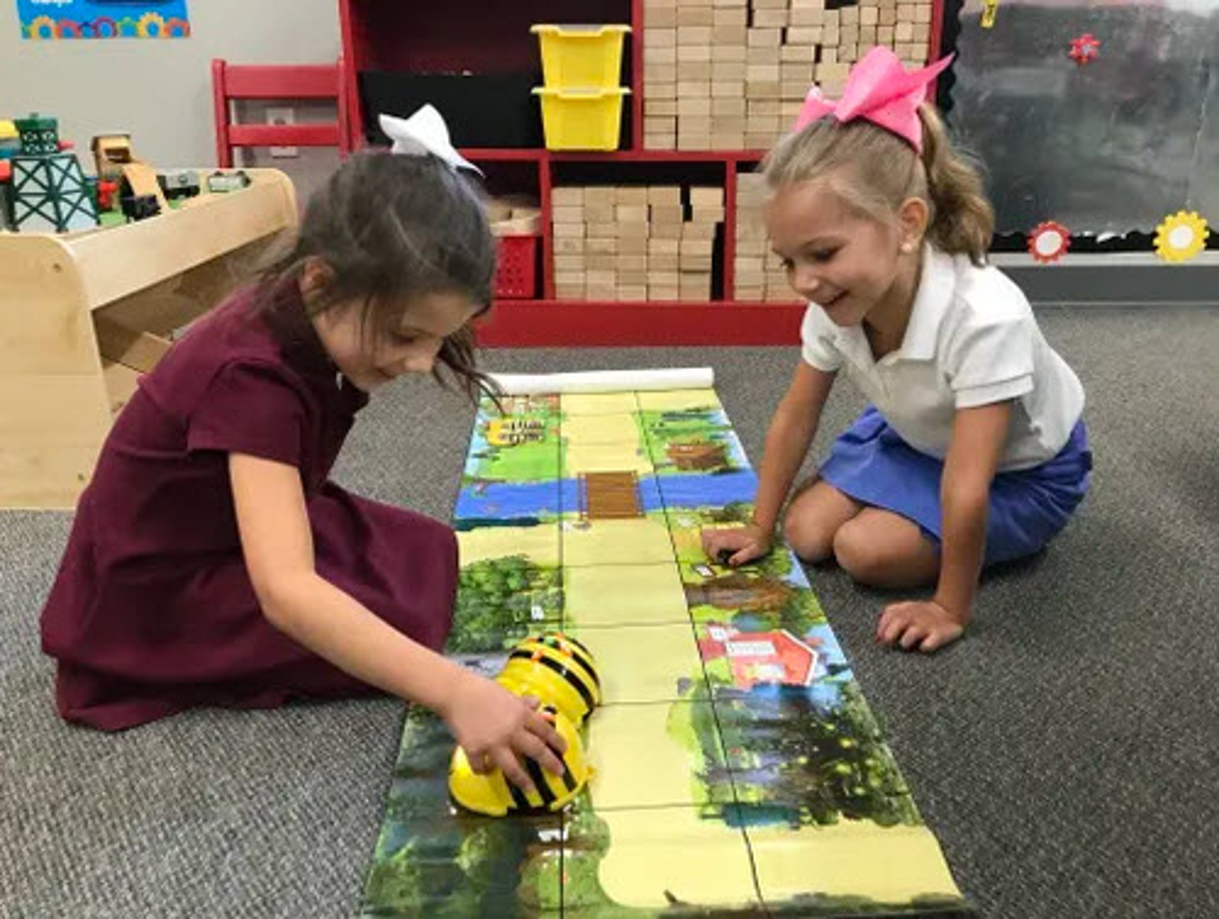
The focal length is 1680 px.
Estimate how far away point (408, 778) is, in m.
1.90
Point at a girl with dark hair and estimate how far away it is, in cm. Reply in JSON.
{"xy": [262, 496], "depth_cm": 180.3}
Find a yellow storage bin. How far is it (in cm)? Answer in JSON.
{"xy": [581, 54], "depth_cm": 336.0}
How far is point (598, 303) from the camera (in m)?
3.60
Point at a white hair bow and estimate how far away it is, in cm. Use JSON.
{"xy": [422, 137], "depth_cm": 180.6}
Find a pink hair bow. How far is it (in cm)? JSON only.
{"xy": [878, 96], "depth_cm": 205.0}
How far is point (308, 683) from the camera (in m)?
2.05
